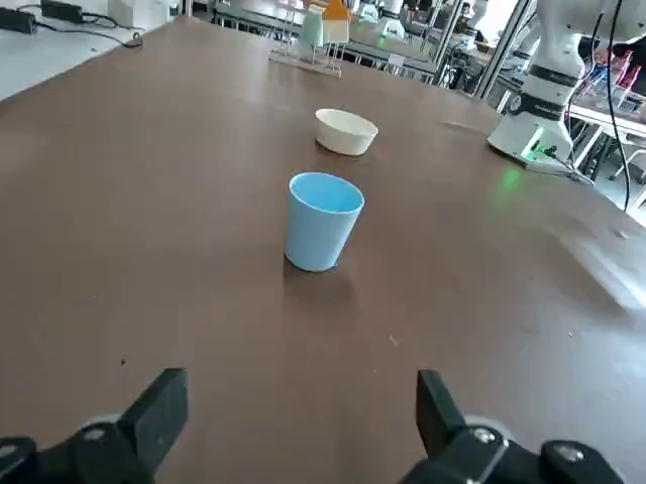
### What is the depth gap between the gripper fingertips and the blue cup at 315,242, along the approach direction only?
A) 45.1 centimeters
B) 23.5 centimeters
B

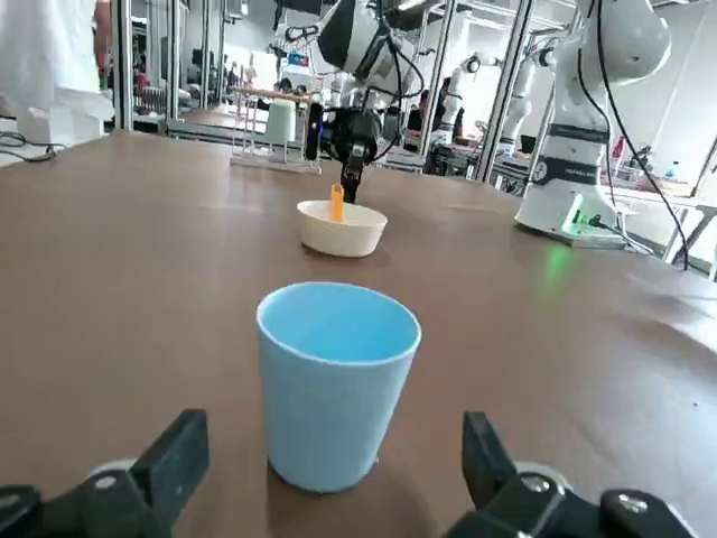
### What is the depth gap between the gripper fingertips and the blue cup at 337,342, along the approach direction only?
A) 8.7 centimeters
B) 2.1 centimeters
C) 1.1 centimeters
D) 4.3 centimeters
A

